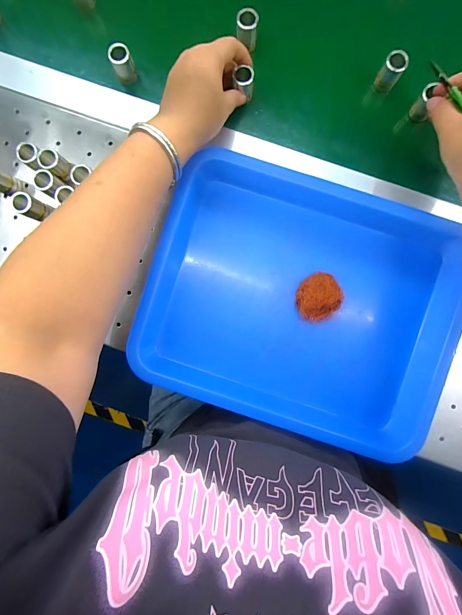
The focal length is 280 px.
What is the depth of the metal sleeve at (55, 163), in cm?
31.7
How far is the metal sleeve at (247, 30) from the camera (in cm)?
32.2
